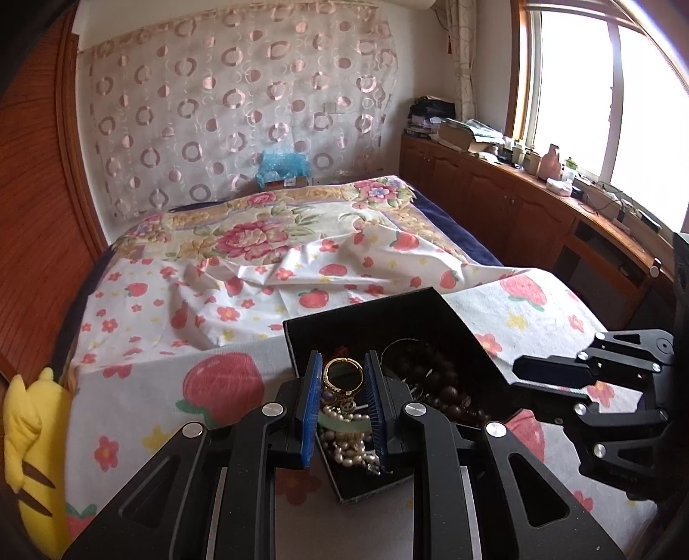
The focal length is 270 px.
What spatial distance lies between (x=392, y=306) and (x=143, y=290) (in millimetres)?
766

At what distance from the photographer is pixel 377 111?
5.395 feet

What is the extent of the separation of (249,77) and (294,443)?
1955mm

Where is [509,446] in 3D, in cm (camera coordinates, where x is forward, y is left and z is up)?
(5.6, -4.8, -4.4)

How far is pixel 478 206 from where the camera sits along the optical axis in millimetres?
1397

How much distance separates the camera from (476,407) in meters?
0.161

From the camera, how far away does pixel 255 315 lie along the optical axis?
1.893ft

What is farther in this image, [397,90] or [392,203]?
[397,90]

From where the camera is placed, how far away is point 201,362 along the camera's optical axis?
215mm

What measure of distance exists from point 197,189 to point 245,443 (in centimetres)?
198.6

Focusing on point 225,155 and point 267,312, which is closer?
point 267,312

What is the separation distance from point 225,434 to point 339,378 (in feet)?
0.447

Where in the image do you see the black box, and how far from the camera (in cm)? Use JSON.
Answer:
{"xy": [435, 310], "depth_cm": 21.1}

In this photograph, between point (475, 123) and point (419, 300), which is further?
point (475, 123)

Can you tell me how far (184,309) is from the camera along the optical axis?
563 millimetres

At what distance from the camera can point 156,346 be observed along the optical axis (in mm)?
475

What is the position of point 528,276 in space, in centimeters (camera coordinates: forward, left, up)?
(32.9, -27.7, 2.5)

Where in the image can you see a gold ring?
[343,375]

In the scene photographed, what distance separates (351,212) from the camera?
42.44 inches
